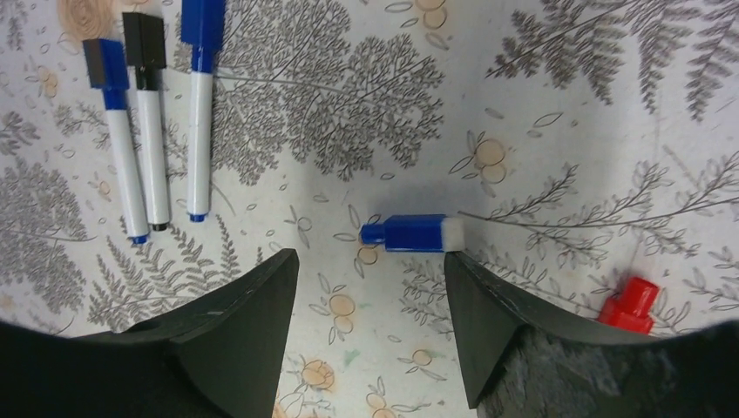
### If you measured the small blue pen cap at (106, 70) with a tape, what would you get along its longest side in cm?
3.2cm

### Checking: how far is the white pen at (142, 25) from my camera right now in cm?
16.8cm

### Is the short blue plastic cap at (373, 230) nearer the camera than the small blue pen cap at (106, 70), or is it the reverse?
the short blue plastic cap

